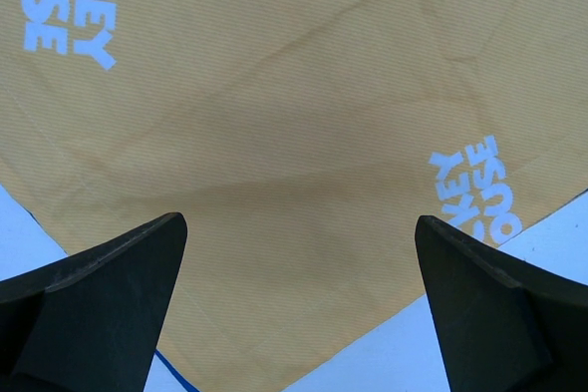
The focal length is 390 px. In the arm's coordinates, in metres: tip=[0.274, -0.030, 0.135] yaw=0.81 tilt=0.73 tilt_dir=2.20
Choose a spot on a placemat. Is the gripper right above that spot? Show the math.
Placemat: pixel (299, 82)
Going straight down, the gripper lands at: (280, 174)
Error right in the image ≈ 0.012 m
Error up in the image ≈ 0.060 m
Image right, in the arm's axes = (cos(yaw), sin(yaw)) = (cos(0.81), sin(0.81)) = (0.689, 0.724)
Image up, in the arm's axes = (-sin(yaw), cos(yaw)) = (-0.724, 0.689)
Move = error right * image right + error up * image up = 0.012 * (0.689, 0.724) + 0.060 * (-0.724, 0.689) = (-0.035, 0.050) m
Goal = tip + move = (0.274, -0.030) + (-0.035, 0.050) = (0.239, 0.020) m
Length of the move = sqrt((-0.035)^2 + 0.050^2) = 0.061 m
Lined up (within 0.02 m)? 0.061 >= 0.02, so no
